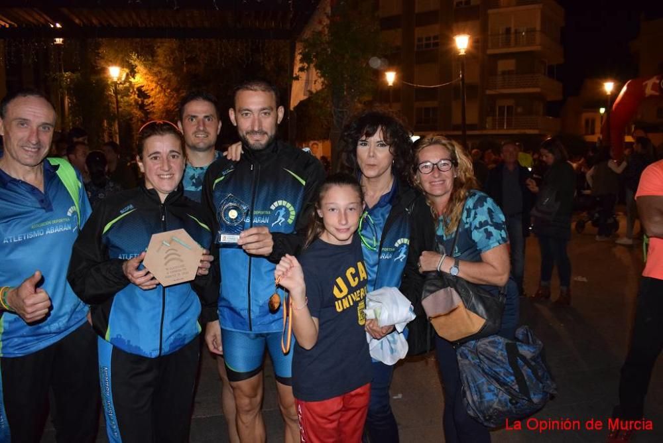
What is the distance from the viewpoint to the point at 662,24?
3753cm

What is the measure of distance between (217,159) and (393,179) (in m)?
1.21

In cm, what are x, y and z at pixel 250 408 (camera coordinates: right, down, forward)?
(-53, 123, 317)

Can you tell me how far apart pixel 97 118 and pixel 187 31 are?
11.5 m

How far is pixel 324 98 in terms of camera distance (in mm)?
9422

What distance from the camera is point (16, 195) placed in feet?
8.89

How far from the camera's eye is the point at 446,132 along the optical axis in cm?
3625

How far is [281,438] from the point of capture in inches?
154

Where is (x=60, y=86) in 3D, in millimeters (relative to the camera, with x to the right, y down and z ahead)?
(-9160, -4552, 16203)

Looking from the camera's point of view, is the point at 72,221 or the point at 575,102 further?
the point at 575,102

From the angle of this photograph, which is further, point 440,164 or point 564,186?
point 564,186

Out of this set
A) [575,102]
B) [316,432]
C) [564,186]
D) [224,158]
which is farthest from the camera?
[575,102]

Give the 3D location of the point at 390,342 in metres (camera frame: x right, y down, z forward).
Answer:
(0.36, 0.74, 2.94)

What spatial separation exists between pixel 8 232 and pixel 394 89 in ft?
121

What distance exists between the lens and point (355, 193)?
2.73 m

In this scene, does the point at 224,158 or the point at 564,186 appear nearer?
the point at 224,158

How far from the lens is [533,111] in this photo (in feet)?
117

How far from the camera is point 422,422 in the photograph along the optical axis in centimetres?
412

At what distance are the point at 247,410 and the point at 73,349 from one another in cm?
114

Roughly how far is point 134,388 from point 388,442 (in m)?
1.59

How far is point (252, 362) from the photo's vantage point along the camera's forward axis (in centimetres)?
310

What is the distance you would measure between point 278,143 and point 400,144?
31.7 inches

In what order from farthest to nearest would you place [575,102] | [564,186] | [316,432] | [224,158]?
1. [575,102]
2. [564,186]
3. [224,158]
4. [316,432]
